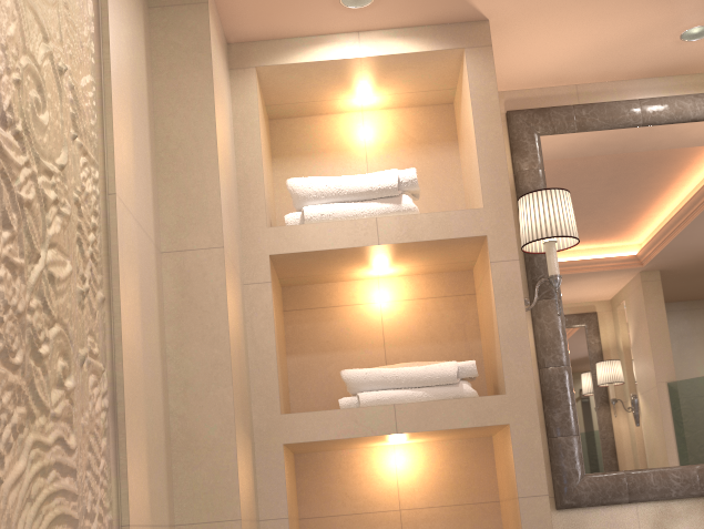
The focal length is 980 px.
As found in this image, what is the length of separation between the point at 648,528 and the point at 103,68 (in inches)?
82.8

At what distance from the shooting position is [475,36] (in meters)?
2.88

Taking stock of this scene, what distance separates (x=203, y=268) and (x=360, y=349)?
833 mm

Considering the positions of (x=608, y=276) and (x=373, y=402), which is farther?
(x=608, y=276)

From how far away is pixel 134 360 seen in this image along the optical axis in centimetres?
195

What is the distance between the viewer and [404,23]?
287cm

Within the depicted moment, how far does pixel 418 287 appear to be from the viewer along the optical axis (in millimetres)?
3078

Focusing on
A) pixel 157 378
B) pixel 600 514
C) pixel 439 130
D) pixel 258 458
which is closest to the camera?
pixel 157 378

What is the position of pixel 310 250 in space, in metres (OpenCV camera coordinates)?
(-0.11, -0.04, 2.73)

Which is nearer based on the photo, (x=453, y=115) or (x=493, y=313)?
(x=493, y=313)

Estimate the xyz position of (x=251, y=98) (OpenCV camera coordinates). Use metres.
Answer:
(-0.29, -0.47, 2.85)

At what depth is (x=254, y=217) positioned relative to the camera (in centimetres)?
275

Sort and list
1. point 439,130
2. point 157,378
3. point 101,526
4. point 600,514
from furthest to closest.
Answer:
point 439,130 > point 600,514 > point 157,378 > point 101,526

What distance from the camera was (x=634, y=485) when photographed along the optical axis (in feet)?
9.80

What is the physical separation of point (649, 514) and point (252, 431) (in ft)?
4.28

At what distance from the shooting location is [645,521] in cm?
300

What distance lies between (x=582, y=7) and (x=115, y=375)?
1782mm

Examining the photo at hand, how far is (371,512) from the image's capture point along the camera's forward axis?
290 centimetres

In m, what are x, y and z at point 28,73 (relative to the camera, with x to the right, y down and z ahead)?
(-0.50, -0.30, 1.55)

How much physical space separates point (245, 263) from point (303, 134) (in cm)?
66

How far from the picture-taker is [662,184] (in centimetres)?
326

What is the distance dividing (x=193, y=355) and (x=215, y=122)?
578 mm

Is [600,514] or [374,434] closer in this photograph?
[374,434]
